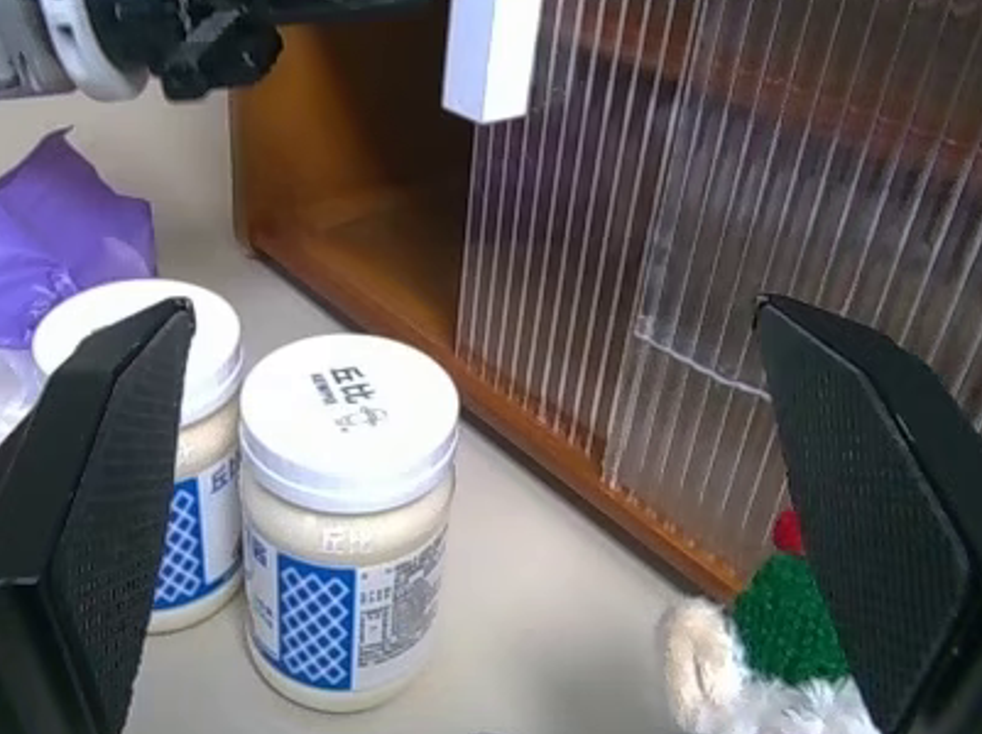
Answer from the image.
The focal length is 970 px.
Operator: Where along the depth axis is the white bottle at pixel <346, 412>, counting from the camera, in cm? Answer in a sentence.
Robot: Looking through the camera, the white bottle at pixel <346, 412> is about 23.3 cm away.
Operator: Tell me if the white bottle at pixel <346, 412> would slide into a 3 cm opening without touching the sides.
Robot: no
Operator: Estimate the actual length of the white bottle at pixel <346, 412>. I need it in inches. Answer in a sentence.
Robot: The longest visible dimension of the white bottle at pixel <346, 412> is 3.9 in.
